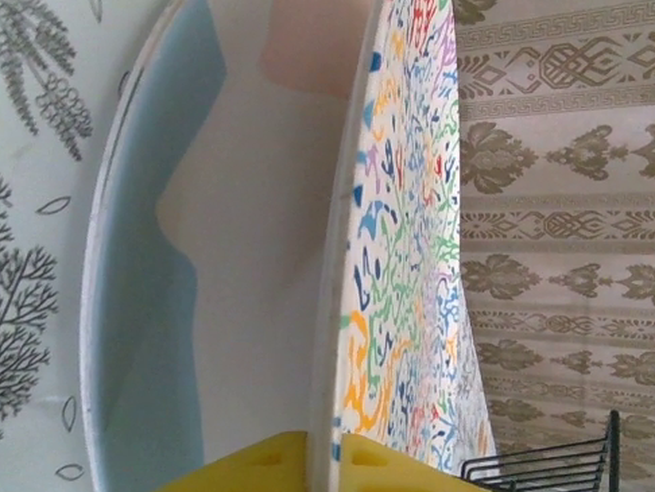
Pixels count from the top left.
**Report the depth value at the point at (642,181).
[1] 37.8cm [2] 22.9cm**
[1] 37.8cm

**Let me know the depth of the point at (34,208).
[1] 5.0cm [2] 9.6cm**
[2] 9.6cm

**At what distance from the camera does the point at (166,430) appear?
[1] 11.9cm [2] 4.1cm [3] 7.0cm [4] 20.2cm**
[1] 11.9cm

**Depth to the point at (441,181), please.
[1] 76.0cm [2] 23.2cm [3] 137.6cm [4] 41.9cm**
[2] 23.2cm

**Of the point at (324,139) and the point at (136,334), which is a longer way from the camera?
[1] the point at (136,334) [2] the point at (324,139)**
[2] the point at (324,139)

